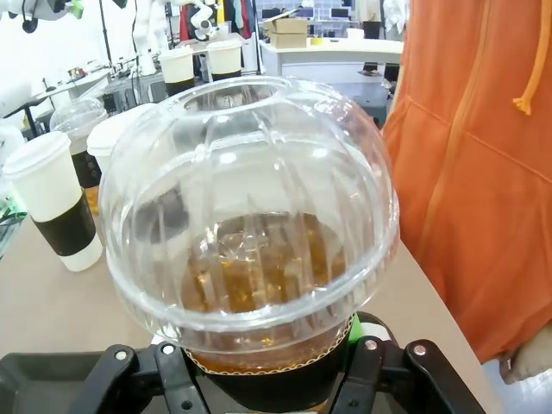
[request] How far off is the spot at (417,186) from whoever took this picture (inches)? Round it. Spell it out.
[reply] Fifteen inches.
[request] How far is the spot at (417,186) away from the spot at (120,76) (inches)? Round it. Spell it out.
[reply] One hundred two inches.
[request] Need the closer of the spot at (47,283) and the spot at (435,24) to the camera.
[reply] The spot at (435,24).
[request] How far away does the spot at (120,76) sit from the point where this was shot (inches)? Round it. Spell it out.
[reply] Eighty-six inches.
